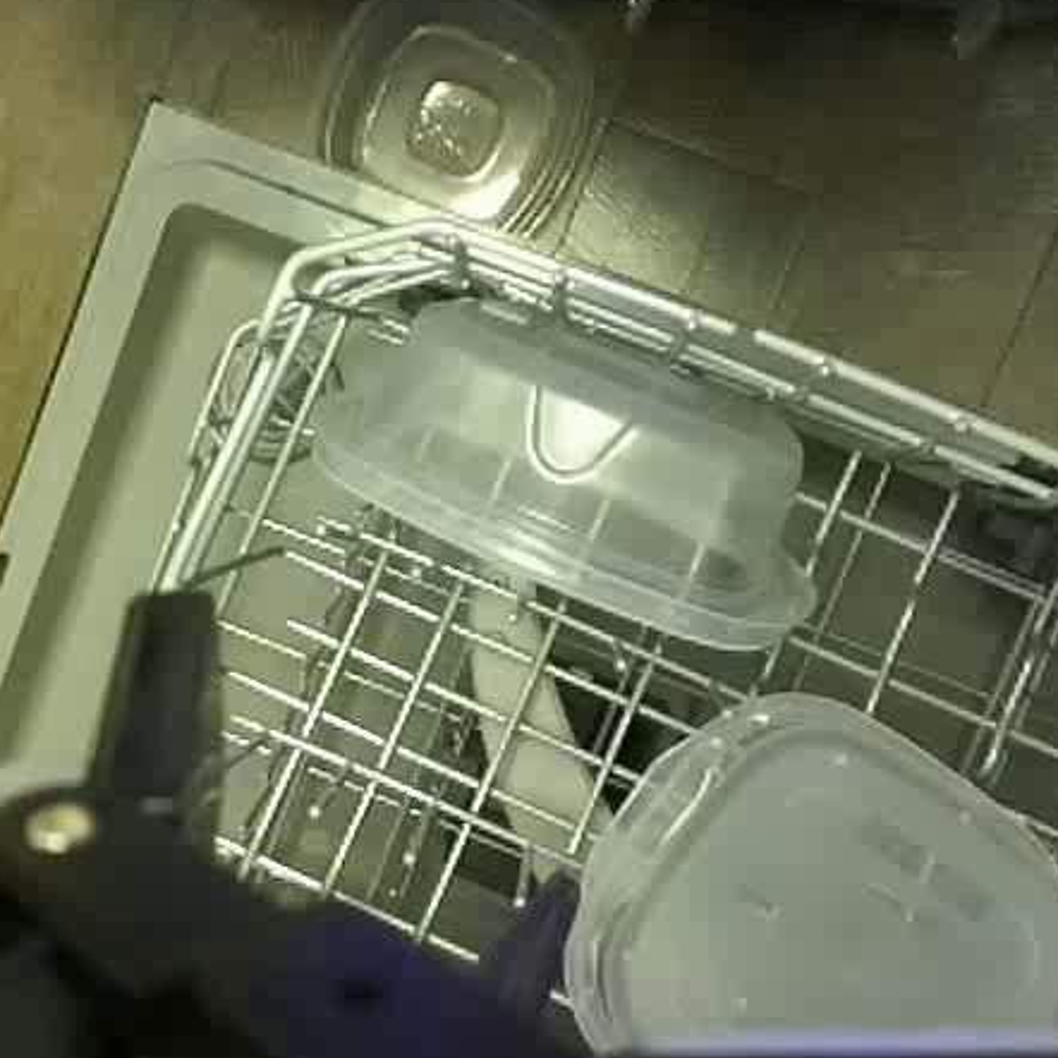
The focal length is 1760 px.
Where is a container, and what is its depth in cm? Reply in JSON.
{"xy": [815, 891], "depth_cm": 58.4}
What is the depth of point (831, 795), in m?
0.588
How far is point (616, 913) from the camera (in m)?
0.593
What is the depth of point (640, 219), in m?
1.154
